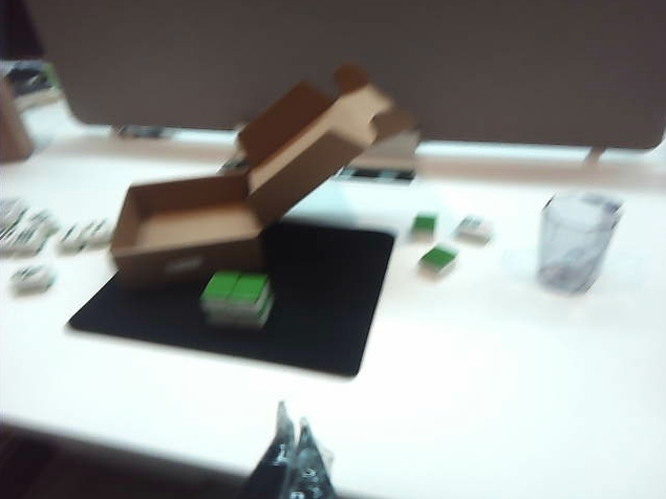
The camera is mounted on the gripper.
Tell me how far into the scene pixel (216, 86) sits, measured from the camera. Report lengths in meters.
0.96 meters
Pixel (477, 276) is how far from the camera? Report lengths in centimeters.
62 centimeters
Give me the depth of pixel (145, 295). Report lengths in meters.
0.62 meters
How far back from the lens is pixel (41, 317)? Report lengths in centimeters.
60 centimeters
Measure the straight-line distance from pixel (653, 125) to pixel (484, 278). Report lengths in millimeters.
466 millimeters
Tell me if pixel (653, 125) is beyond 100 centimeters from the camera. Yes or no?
no
